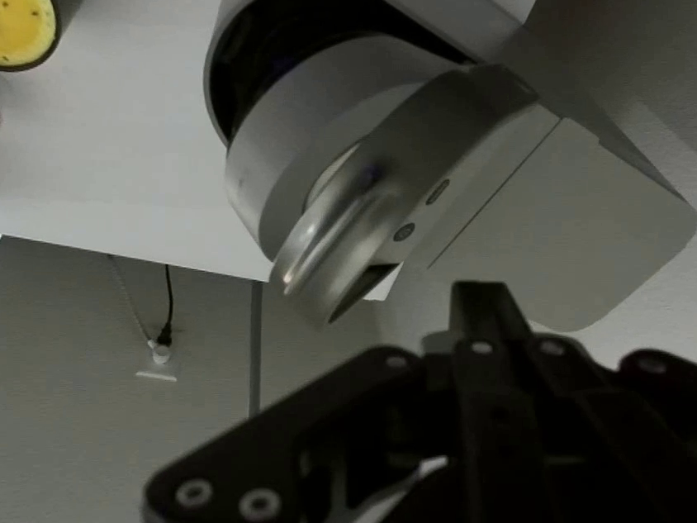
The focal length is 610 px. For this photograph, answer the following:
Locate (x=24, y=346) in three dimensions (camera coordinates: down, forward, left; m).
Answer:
(0.138, 1.015, 0.526)

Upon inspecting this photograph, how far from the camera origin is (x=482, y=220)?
1.033 ft

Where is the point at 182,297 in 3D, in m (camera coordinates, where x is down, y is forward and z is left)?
(0.067, 1.171, 0.314)

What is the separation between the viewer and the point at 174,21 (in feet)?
1.732

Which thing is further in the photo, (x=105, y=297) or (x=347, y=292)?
(x=105, y=297)

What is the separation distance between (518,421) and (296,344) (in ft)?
3.719

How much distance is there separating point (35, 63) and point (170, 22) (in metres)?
0.127

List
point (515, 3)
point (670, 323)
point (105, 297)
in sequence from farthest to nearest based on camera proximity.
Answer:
point (105, 297)
point (670, 323)
point (515, 3)

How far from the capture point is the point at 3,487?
0.867 metres

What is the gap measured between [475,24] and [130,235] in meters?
0.463

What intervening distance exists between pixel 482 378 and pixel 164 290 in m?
1.122

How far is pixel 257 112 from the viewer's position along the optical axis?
20.8 cm

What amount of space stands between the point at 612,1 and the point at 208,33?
0.477 m

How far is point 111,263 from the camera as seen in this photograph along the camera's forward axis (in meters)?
1.168

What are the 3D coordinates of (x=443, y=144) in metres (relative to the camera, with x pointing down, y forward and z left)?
(-0.035, 0.179, -0.029)

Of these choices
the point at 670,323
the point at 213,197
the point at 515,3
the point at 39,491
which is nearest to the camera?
the point at 515,3

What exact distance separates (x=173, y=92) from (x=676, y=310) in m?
0.523

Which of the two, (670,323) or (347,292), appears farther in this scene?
(670,323)

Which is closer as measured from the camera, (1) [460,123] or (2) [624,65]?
(1) [460,123]

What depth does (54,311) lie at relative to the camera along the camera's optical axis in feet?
3.522

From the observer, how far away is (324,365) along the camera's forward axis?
1206mm

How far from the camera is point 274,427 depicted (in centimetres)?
10.0

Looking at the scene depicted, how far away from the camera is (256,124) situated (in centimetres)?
20.8
